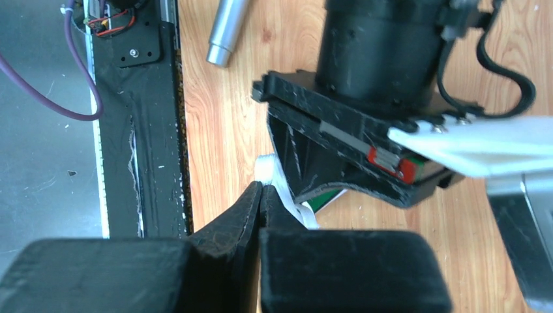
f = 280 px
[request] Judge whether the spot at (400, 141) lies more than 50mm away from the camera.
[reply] Yep.
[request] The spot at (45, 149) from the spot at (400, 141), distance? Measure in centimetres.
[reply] About 48.9cm, straight-line.
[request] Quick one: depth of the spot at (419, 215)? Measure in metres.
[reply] 0.308m or so.
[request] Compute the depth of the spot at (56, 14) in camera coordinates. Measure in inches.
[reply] Looks like 15.7in.
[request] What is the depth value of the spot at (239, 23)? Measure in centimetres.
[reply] Its depth is about 32.9cm.
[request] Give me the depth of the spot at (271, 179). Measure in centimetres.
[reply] Close to 15.0cm.
